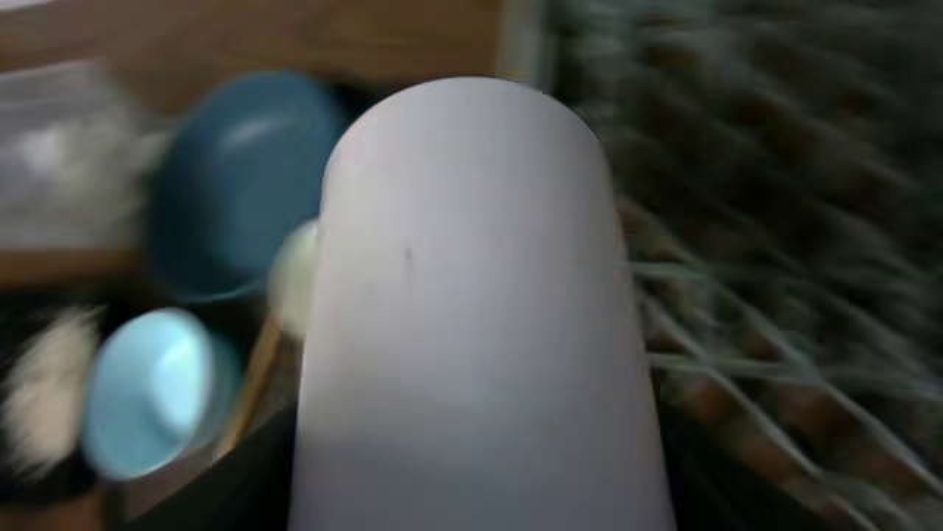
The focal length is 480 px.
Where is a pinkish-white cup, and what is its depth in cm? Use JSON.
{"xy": [472, 297], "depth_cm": 7.3}
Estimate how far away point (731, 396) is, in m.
0.270
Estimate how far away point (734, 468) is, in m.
0.072
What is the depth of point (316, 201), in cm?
40.6
